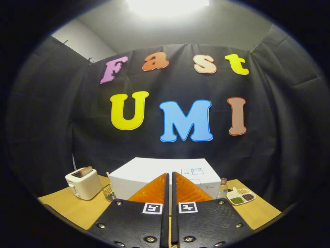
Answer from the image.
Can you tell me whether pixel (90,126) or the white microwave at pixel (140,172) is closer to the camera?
the white microwave at pixel (140,172)
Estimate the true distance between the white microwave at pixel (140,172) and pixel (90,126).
approx. 66.7 cm
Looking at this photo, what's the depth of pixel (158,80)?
approx. 74.1 cm
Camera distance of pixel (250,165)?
approx. 57.8 cm
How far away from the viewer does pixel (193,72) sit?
approx. 70.5 cm
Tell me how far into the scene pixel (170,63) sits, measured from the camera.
approx. 74.7 cm
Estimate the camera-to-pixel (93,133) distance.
approx. 76.4 cm
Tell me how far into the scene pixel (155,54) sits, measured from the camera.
approx. 79.0 cm
